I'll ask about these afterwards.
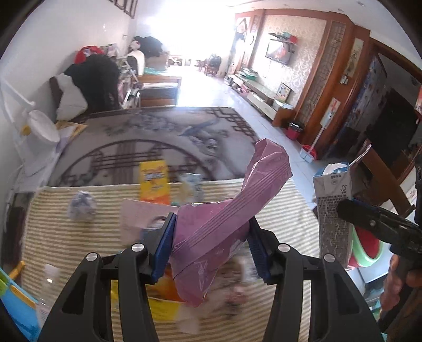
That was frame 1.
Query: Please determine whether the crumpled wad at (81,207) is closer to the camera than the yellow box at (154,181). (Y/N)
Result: Y
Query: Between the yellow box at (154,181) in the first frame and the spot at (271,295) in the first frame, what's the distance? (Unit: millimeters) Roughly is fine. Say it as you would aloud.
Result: Three hundred twenty-one millimetres
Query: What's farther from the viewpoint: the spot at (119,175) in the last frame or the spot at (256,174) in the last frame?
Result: The spot at (119,175) in the last frame
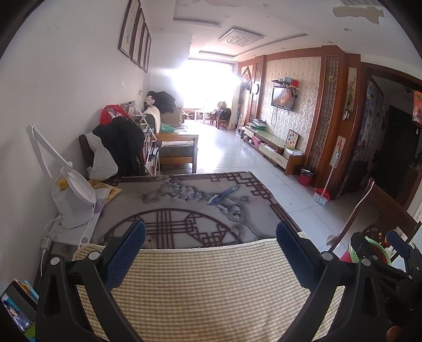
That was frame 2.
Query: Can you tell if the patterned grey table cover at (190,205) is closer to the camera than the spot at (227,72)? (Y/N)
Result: Y
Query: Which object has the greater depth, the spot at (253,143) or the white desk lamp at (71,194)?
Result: The spot at (253,143)
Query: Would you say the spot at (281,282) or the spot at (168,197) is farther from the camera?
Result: The spot at (168,197)
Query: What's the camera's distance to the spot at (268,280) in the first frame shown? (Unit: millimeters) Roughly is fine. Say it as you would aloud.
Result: Sixty-three millimetres
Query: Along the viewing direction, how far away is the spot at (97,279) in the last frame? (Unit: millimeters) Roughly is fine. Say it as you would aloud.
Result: Forty-eight millimetres
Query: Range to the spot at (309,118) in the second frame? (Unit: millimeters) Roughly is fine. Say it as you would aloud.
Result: Two thousand three hundred twenty-five millimetres
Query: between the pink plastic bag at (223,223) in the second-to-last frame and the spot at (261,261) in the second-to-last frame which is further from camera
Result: The pink plastic bag at (223,223) in the second-to-last frame
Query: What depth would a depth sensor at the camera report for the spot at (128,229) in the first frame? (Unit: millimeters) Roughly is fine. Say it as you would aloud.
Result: Two hundred thirty-four millimetres
